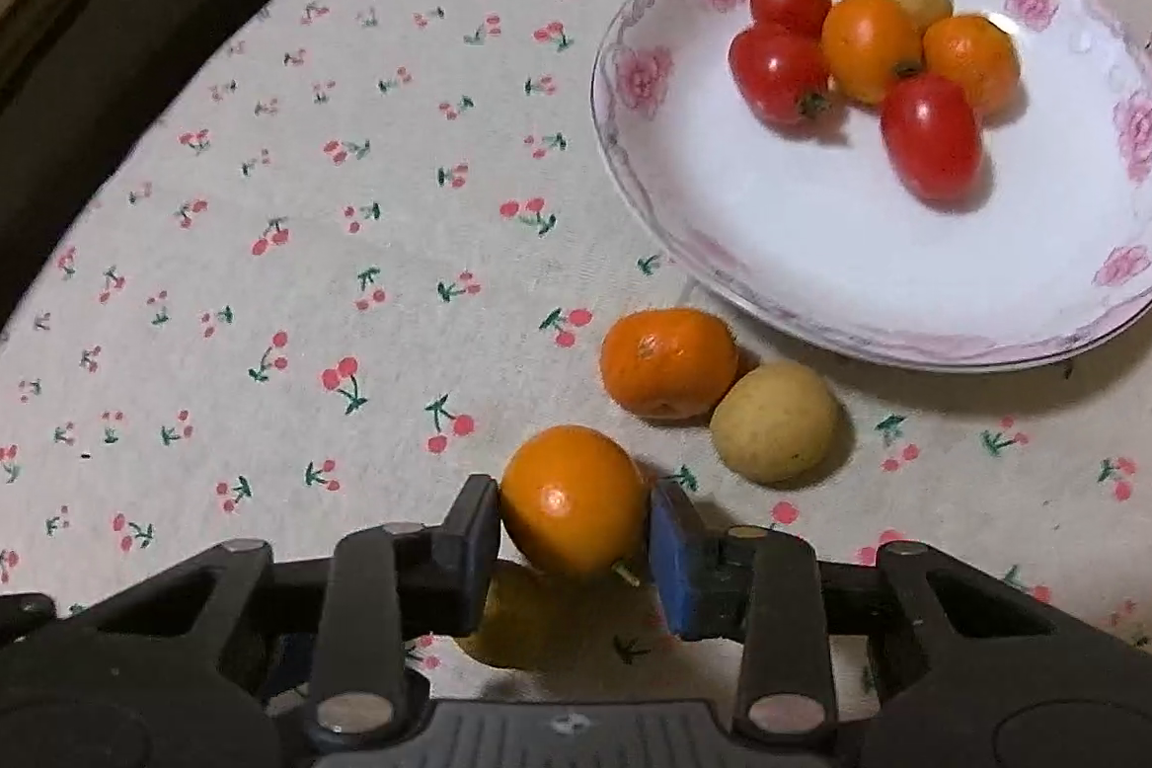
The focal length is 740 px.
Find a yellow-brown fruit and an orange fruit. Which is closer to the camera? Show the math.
Yellow-brown fruit: at (776, 433), depth ≈ 16.2 cm
Orange fruit: at (573, 500), depth ≈ 13.5 cm
Compare the depths: 13.5 < 16.2
Closer: orange fruit
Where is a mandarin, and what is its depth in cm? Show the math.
Pixel: (666, 361)
Endpoints: (598, 366), (741, 366)
Apparent size = 741 − 598 = 143 px
Real size ≈ 3.5 cm
Distance = focal length × real size / apparent size = 740 × 3.5 / 143 = 18.1 cm
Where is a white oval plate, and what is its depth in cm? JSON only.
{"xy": [810, 252], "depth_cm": 19.9}
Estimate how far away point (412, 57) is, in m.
0.28
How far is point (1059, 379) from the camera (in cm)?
17.2
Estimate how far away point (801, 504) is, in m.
0.17
